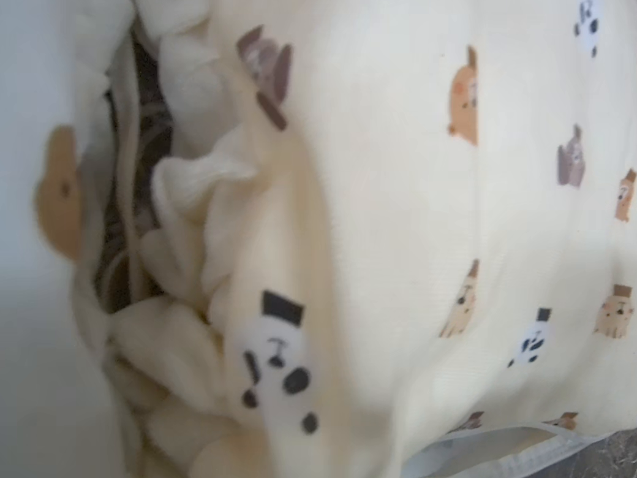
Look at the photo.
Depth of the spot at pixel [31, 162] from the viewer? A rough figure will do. About 9 centimetres
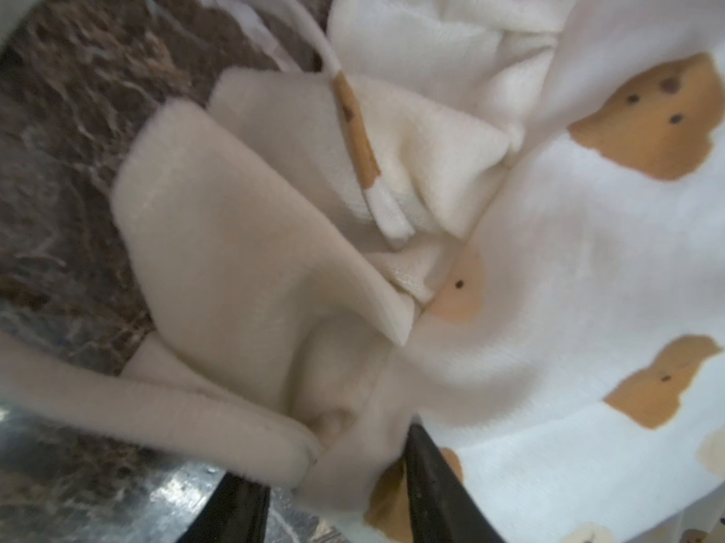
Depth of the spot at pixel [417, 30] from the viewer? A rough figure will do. About 10 centimetres
